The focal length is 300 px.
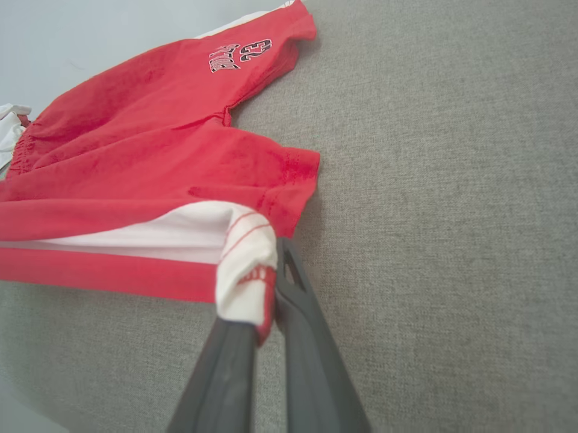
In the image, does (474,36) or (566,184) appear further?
(474,36)

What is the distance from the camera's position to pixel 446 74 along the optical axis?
0.187m

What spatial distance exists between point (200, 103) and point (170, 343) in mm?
193

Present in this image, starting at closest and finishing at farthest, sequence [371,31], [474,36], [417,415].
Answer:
[417,415], [474,36], [371,31]

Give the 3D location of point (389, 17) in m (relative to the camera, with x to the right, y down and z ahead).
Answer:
(0.082, -0.162, 0.252)

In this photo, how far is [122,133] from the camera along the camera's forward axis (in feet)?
0.864

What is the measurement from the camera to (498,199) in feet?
0.446

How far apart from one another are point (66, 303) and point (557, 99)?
33.0 centimetres

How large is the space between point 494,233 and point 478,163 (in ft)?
0.126

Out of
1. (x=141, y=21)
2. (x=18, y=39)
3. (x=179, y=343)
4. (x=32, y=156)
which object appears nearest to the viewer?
(x=179, y=343)

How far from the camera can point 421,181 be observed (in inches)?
6.06

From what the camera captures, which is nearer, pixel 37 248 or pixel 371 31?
pixel 37 248

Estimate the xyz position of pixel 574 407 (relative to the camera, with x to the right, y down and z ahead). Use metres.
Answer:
(0.098, 0.065, 0.093)

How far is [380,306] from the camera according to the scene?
13.0 cm

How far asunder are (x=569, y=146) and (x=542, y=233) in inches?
1.89

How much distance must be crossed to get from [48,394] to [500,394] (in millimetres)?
252

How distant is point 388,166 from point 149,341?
17.1 cm

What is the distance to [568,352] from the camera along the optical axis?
0.101 m

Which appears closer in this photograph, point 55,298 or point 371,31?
point 55,298

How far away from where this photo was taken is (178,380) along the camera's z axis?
0.496 ft

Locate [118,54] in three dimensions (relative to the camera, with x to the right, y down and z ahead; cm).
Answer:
(-38.3, -36.5, 67.6)

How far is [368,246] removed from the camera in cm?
14.6

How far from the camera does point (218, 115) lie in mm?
234
